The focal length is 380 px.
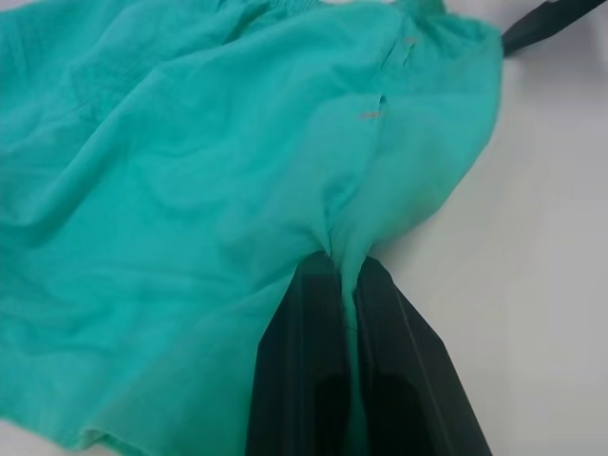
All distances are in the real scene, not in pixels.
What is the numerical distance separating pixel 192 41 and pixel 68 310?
178 millimetres

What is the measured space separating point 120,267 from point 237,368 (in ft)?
0.348

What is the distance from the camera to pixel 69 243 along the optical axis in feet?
0.563

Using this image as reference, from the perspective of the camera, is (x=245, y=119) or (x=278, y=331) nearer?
(x=278, y=331)

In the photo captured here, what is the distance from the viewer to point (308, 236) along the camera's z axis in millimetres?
102

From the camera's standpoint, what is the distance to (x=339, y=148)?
0.123 meters

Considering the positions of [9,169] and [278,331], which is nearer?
[278,331]

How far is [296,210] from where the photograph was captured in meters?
0.108

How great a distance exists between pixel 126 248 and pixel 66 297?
0.031 m

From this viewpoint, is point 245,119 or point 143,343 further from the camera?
point 245,119

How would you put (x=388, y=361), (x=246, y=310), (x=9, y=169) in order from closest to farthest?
(x=388, y=361), (x=246, y=310), (x=9, y=169)

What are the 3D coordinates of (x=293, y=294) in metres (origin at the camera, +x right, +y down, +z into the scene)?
(-0.002, 0.013, 0.073)

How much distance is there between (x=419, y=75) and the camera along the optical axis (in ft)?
0.659

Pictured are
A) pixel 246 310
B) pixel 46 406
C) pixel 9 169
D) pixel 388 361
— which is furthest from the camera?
pixel 9 169

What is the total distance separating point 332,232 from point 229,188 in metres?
0.092

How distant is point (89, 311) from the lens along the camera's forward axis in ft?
0.510

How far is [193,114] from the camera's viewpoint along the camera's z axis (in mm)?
202

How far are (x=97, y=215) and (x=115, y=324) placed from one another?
58 millimetres

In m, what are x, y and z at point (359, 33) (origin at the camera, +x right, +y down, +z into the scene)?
(0.032, -0.113, 0.215)

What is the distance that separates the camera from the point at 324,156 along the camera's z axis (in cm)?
12.1

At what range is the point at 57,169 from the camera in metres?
0.187

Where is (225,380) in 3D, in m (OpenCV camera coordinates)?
(-0.016, 0.032, 0.078)

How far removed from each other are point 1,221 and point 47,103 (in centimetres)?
8.5
